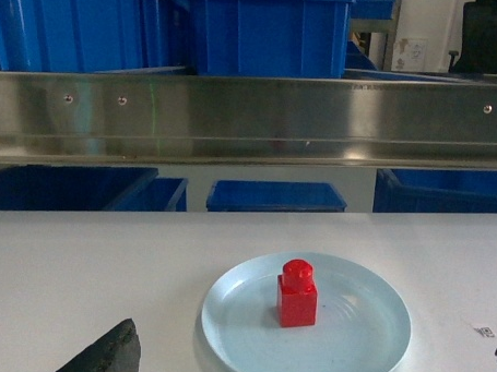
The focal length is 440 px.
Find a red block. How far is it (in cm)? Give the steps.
Pixel: (297, 294)
Endpoints: (298, 259), (298, 326)
Size in pixels = 326 - 259 = 67 px
Real size ≈ 6.2 cm
Depth = focal length · real size / size in pixels = 440 · 6.2 / 67 = 40.7 cm
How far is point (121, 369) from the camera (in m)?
0.09
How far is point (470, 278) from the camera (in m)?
0.47
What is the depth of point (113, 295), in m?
0.43
